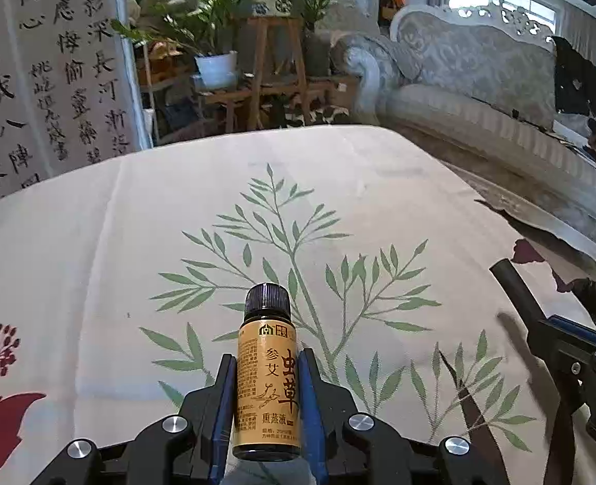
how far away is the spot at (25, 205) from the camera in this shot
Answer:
About 24.0 cm.
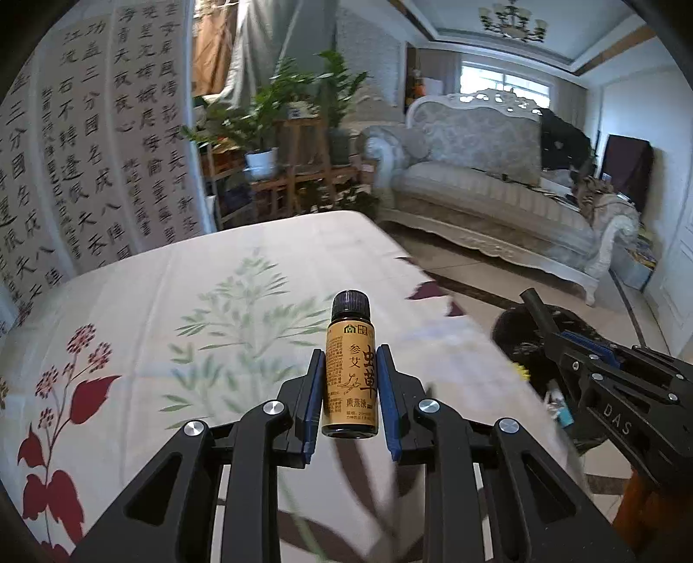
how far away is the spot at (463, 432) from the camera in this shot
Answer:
About 6.3 cm.
